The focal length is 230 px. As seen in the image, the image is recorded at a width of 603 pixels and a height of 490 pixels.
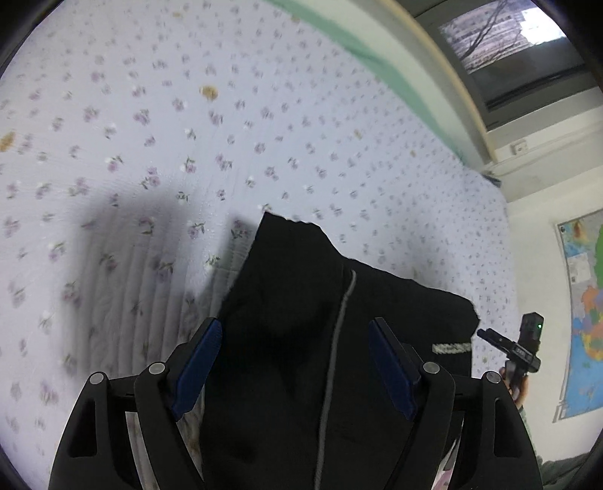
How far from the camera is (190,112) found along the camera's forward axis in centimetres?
17.1

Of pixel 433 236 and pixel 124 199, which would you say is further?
pixel 433 236

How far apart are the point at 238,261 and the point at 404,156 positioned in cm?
42.5

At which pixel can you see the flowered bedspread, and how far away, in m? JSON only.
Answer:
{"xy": [189, 132], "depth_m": 0.169}

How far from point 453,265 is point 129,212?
61.6cm

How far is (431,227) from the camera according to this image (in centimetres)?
44.3

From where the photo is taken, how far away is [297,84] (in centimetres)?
27.0

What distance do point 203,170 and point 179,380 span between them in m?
0.164

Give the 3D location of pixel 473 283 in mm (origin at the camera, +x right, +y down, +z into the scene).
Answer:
(519, 76, 537)

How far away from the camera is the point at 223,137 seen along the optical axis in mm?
191

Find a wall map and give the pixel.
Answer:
(584, 320)

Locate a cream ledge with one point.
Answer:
(433, 49)

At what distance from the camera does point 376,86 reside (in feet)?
1.332

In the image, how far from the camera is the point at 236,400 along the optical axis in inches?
5.77

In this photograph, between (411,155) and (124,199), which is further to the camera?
(411,155)

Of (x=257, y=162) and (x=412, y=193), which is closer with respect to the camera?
(x=257, y=162)

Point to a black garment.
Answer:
(298, 302)

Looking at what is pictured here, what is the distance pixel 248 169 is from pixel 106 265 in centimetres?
14.8

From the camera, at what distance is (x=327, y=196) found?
0.869 feet

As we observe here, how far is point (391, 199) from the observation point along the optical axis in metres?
0.358

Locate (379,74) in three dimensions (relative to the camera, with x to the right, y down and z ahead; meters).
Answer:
(0.205, -0.456, 0.422)
